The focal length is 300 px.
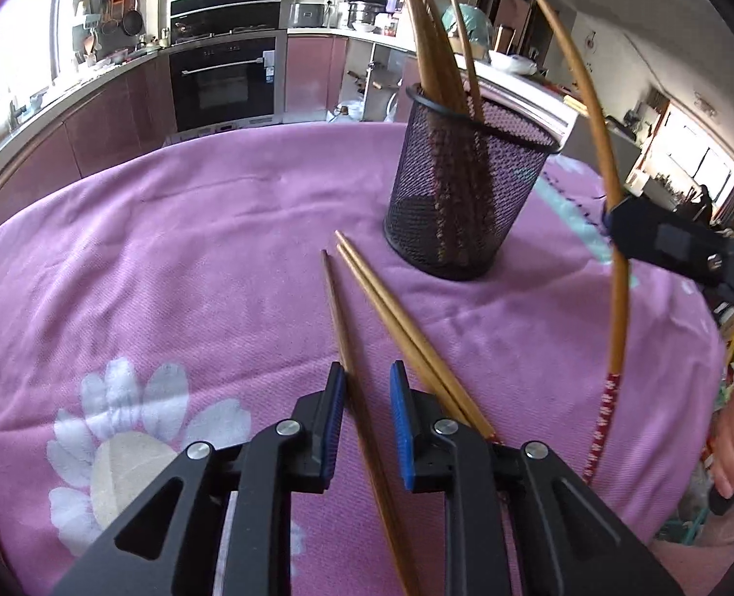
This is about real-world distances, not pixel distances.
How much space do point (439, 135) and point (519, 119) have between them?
7.7 centimetres

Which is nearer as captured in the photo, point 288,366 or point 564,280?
point 288,366

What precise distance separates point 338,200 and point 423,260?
0.258ft

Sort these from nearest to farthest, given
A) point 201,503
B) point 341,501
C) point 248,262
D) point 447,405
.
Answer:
point 201,503
point 341,501
point 447,405
point 248,262

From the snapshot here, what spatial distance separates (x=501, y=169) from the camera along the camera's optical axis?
117mm

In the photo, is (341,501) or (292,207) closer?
(341,501)

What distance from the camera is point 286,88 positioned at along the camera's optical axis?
5.538 feet

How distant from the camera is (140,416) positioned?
97 mm

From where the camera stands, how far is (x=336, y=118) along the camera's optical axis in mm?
1431

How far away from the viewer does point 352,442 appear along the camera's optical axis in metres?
0.11

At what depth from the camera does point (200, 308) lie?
0.14 meters

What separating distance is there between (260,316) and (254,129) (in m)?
0.20

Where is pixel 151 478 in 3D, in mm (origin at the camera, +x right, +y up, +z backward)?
(-89, -75, -82)

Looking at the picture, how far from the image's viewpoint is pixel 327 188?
0.692ft

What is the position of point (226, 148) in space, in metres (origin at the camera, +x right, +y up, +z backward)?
(-0.124, 0.133, -0.220)

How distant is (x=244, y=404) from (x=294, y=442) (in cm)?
5.0

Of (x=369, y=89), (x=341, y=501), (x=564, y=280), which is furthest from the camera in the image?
(x=369, y=89)

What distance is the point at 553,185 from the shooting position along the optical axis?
0.30m

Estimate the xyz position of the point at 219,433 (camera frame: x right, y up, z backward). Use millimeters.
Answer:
(-60, -55, -102)

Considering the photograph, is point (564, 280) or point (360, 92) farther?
point (360, 92)

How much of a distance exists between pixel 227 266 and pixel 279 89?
217.9cm

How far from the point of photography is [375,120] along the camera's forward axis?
1.49 m

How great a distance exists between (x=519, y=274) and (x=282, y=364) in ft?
0.52
